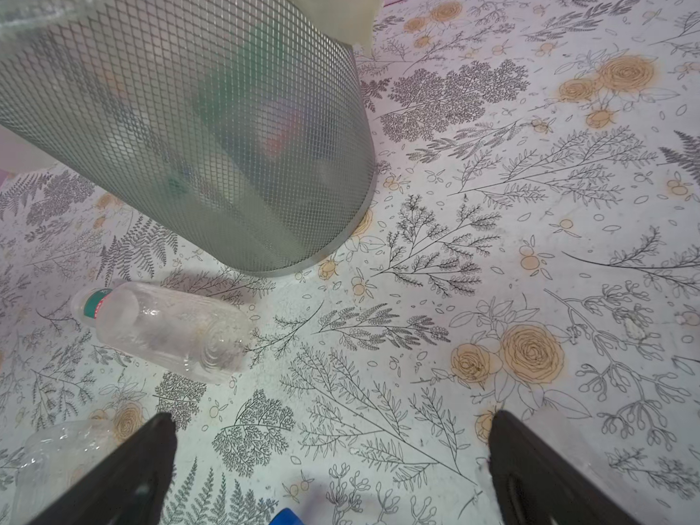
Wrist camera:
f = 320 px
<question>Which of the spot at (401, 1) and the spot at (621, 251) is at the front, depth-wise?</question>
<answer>spot at (621, 251)</answer>
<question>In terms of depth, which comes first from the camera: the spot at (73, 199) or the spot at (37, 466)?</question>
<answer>spot at (37, 466)</answer>
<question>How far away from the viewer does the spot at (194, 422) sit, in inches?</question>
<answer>11</answer>
